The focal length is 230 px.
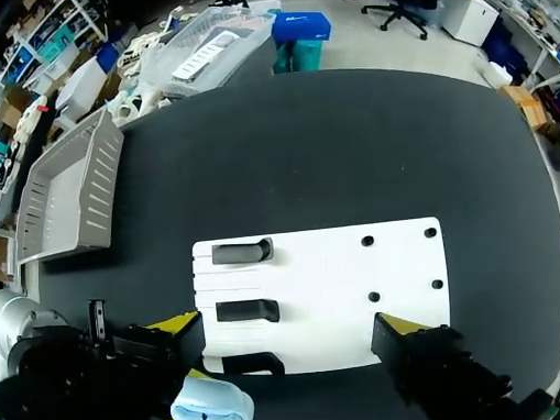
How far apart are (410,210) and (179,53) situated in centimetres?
76.6

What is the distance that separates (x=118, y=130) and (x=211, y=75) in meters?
0.248

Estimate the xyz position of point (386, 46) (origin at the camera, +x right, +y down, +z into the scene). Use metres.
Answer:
(0.818, -1.332, 1.367)

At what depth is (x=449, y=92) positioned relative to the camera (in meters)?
0.297

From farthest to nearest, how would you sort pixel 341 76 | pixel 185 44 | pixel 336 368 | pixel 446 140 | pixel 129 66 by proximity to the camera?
1. pixel 129 66
2. pixel 185 44
3. pixel 341 76
4. pixel 446 140
5. pixel 336 368

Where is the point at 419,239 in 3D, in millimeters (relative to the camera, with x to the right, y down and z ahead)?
(160, 31, 230)

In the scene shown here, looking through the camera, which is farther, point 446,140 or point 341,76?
point 341,76

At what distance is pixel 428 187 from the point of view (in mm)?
255

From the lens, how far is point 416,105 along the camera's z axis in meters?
0.295

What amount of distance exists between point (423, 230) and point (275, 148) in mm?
210

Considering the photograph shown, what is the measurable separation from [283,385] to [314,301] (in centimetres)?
10.9

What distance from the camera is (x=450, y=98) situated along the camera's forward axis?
0.962ft

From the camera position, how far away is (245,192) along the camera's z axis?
284 mm

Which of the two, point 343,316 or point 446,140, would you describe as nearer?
point 343,316

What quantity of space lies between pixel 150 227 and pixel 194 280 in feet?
0.358

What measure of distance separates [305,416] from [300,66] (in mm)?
1396

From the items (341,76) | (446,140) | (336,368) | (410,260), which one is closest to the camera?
(336,368)

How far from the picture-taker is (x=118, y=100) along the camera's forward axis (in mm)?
630

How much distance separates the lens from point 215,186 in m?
0.293

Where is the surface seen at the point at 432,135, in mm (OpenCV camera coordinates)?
(222, -115, 276)

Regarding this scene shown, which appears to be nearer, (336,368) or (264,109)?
(336,368)

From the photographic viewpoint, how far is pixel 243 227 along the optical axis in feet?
0.889

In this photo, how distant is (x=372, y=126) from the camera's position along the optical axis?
0.951 feet
